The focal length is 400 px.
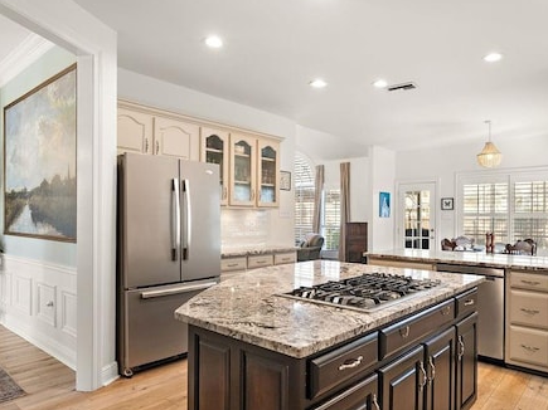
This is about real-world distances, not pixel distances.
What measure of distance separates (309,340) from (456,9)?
2482mm

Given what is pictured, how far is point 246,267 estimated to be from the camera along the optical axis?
443 centimetres

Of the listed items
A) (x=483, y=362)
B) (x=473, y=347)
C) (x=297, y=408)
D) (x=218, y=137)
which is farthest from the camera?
(x=218, y=137)

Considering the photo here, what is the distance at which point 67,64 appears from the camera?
12.0 ft

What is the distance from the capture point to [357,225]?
8780 millimetres

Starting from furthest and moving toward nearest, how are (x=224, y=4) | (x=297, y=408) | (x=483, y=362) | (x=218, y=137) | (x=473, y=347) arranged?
(x=218, y=137)
(x=483, y=362)
(x=224, y=4)
(x=473, y=347)
(x=297, y=408)

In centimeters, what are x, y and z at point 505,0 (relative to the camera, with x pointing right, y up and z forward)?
(148, 131, 245)

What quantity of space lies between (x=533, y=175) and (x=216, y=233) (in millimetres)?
5819

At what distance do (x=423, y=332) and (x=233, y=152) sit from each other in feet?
11.2

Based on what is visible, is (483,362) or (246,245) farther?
(246,245)

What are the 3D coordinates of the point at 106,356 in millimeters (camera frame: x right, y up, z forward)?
(-1251, -1154, 3142)

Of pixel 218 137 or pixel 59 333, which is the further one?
pixel 218 137

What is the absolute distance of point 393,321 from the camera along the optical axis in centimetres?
159

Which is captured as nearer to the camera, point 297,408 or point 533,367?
point 297,408

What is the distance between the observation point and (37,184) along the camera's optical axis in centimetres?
407

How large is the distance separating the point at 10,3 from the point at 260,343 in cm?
238

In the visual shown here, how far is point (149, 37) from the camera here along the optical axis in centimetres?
332

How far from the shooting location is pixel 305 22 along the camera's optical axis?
115 inches

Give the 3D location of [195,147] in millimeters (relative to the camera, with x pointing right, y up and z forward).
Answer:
(-812, 606, 4427)

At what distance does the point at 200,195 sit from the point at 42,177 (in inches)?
59.9

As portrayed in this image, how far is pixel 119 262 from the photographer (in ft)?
10.6

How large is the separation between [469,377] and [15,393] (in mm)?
3120

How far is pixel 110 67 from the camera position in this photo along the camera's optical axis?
3217 millimetres
